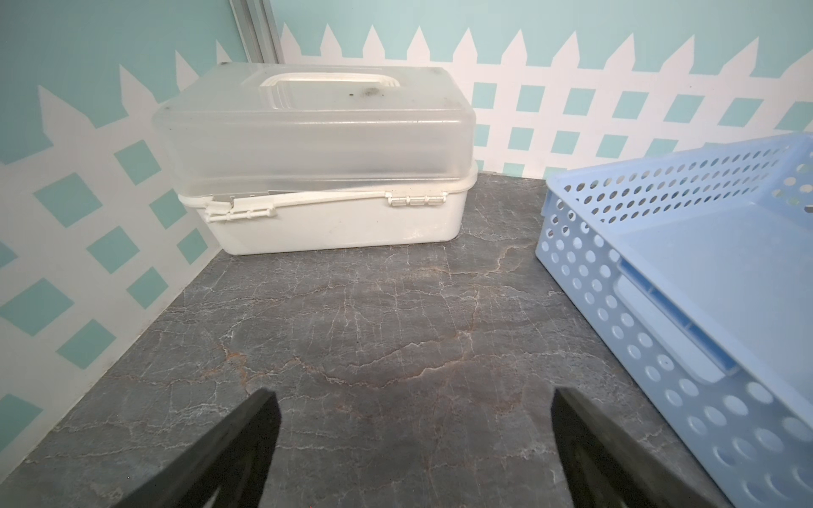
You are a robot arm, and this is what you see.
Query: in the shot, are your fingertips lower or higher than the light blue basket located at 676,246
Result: lower
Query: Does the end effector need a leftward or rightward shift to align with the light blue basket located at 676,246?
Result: right
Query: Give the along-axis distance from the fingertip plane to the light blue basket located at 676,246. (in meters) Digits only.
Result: 0.207
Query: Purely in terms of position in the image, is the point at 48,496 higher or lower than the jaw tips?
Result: lower
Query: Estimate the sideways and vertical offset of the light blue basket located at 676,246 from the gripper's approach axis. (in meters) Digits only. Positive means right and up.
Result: (0.284, -0.048)
